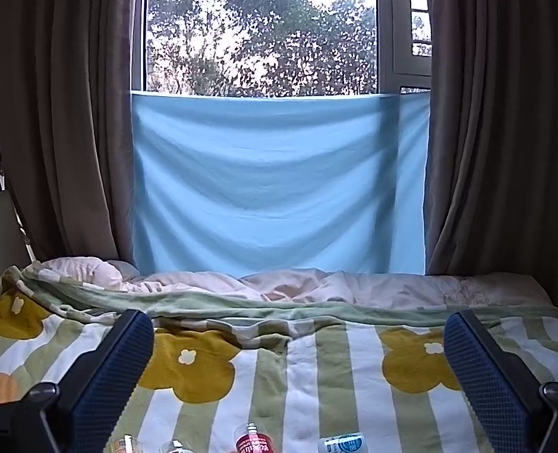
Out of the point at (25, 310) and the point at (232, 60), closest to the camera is the point at (25, 310).
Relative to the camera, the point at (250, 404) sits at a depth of 67.0 centimetres.
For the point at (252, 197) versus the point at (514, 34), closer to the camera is the point at (514, 34).
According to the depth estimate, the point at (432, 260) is 120.6 centimetres from the camera.
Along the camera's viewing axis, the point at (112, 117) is 109.9 centimetres out.
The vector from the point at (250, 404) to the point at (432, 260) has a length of 83.4 centimetres.
